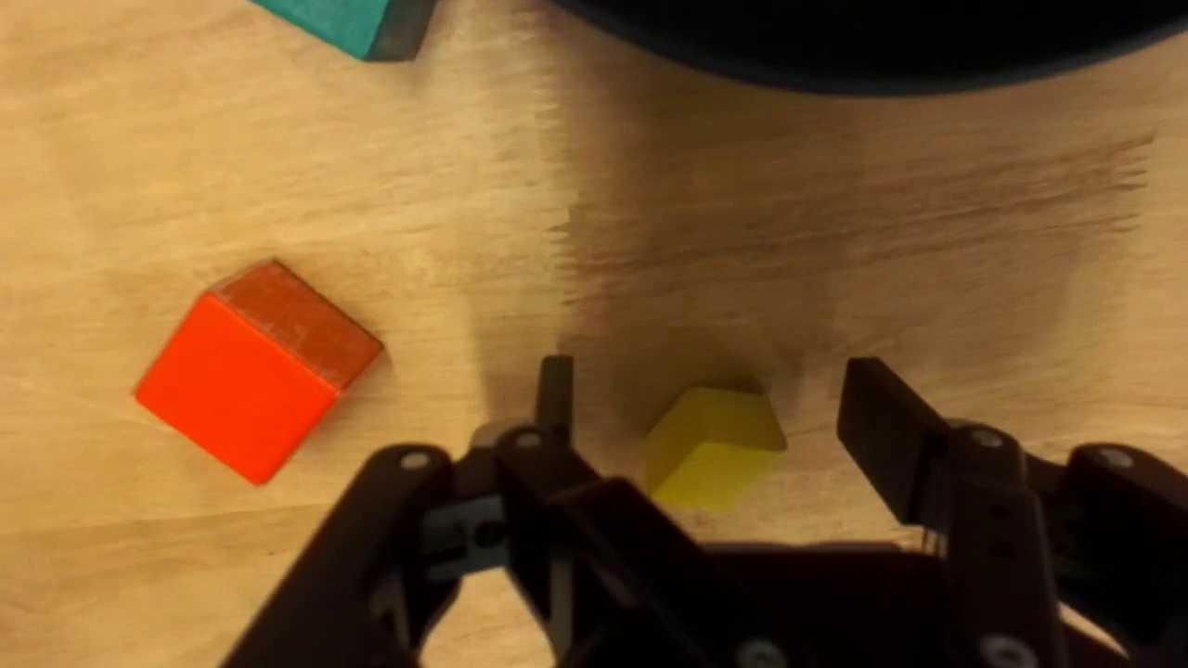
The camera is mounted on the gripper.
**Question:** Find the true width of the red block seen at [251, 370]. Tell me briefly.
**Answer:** 37 mm, roughly.

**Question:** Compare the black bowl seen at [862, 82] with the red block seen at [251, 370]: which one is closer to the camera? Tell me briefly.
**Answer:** The nearer one is the black bowl.

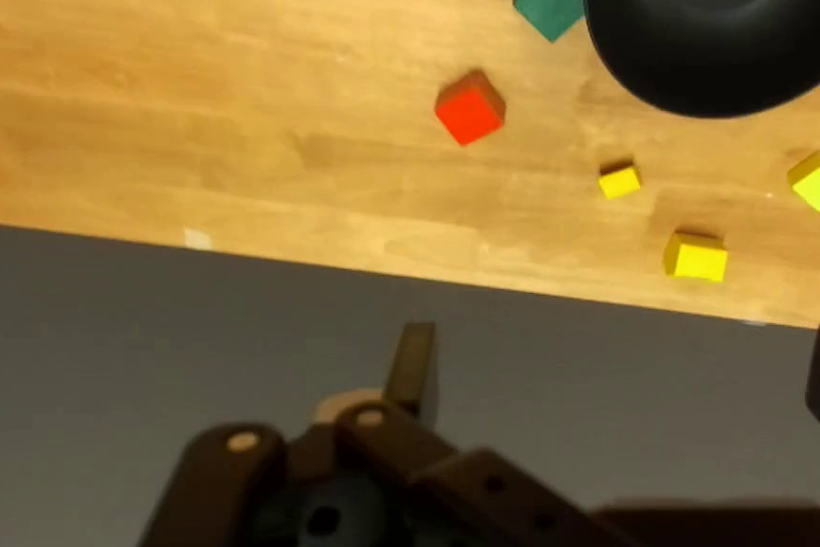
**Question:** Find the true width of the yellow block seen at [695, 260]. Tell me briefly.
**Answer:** 52 mm, roughly.

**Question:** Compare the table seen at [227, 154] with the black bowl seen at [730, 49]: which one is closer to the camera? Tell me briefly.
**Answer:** The nearer one is the black bowl.

